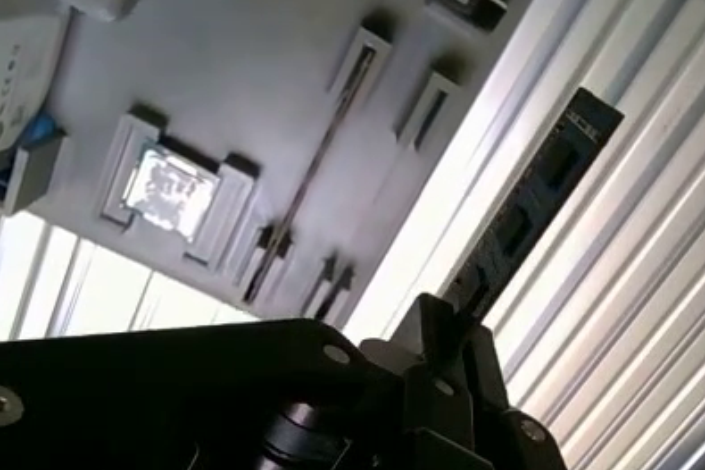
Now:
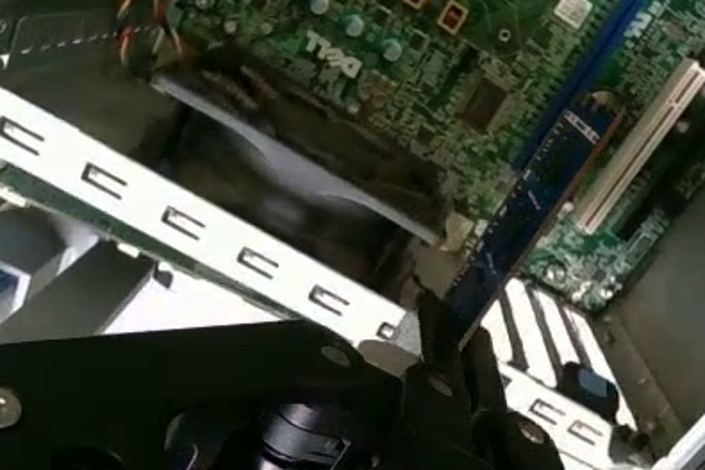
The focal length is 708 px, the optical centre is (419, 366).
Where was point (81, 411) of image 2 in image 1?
on the gripper
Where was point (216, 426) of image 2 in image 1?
on the gripper
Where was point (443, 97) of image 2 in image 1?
out of view
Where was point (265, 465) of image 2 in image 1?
on the gripper
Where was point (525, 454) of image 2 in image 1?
on the gripper
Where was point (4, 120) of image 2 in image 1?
out of view
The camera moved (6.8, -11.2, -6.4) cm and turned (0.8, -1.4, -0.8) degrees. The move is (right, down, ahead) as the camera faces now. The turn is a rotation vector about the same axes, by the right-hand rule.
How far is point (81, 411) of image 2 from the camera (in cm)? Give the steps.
In image 1: it moves with the camera, so can't triangulate
Depth ≈ 7.7 cm
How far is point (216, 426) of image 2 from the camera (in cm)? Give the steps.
In image 1: it moves with the camera, so can't triangulate
Depth ≈ 9.2 cm
